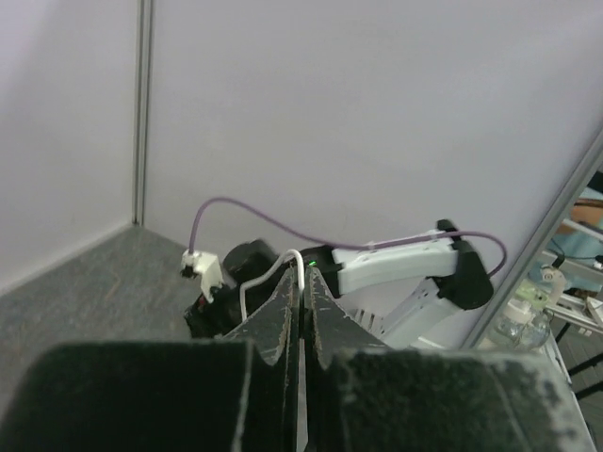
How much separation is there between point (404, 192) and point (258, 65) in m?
0.45

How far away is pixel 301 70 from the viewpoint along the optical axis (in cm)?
82.0

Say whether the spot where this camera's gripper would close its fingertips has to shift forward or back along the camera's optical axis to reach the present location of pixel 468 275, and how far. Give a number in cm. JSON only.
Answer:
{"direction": "forward", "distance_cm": 41.0}

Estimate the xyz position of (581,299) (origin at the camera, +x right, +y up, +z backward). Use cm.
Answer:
(101.9, -27.1, -135.8)

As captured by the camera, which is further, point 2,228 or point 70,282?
point 70,282

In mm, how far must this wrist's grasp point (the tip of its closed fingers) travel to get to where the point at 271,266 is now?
376

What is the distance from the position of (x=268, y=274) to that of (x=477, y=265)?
31.3 cm

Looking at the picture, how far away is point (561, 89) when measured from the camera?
67.7 cm

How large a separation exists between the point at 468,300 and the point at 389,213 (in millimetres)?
337

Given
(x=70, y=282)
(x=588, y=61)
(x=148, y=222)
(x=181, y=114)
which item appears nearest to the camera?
(x=588, y=61)

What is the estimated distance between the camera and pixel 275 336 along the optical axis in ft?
0.26

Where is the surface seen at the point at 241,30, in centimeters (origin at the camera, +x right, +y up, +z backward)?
(-14.9, 44.4, -83.0)

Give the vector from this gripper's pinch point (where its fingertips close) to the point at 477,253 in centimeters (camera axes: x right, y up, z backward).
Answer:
(25.4, -2.0, -39.6)

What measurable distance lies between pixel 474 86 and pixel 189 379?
0.82 m

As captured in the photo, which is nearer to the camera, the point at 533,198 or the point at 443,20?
the point at 443,20

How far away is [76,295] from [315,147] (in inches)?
25.19

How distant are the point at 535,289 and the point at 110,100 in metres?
1.23

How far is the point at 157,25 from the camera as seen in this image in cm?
89.2

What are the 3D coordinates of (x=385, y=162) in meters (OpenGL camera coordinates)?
(0.177, 0.146, -0.837)

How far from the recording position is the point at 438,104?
0.76 m

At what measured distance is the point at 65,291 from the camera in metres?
0.83

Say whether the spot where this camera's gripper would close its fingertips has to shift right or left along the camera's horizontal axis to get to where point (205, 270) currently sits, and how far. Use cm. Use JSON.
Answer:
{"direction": "left", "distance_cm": 15.1}

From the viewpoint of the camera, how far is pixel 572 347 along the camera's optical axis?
2052mm

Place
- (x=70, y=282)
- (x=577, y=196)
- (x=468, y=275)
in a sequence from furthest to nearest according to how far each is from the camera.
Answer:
(x=70, y=282), (x=577, y=196), (x=468, y=275)

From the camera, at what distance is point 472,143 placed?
76.2 cm

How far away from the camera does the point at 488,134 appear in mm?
745

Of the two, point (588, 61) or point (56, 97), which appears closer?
point (588, 61)
